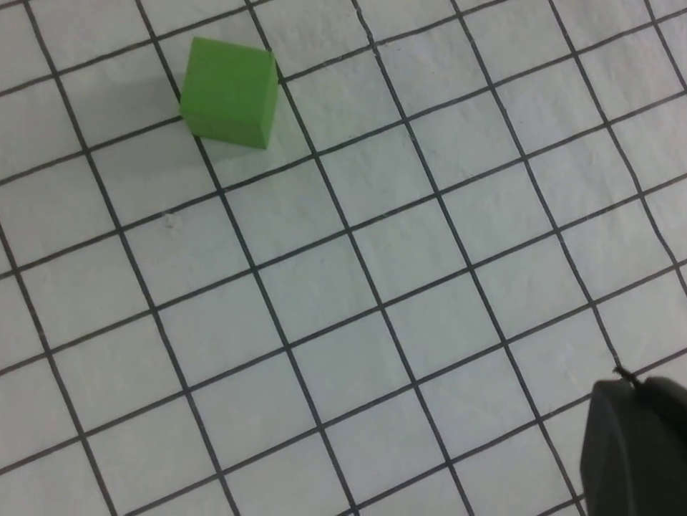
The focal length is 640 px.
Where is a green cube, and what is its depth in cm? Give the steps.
Position in the image: (230, 93)
Opposite edges: (220, 141), (238, 44)
Apparent size = sqrt((238 - 220)**2 + (141 - 44)**2) = 99 px
Physical size ~ 4.5 cm
Depth = focal length * physical size / apparent size = 640 * 4.5 / 99 = 29.1 cm
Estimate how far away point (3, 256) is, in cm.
29.1
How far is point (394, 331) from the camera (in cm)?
30.9
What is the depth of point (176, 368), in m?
0.29
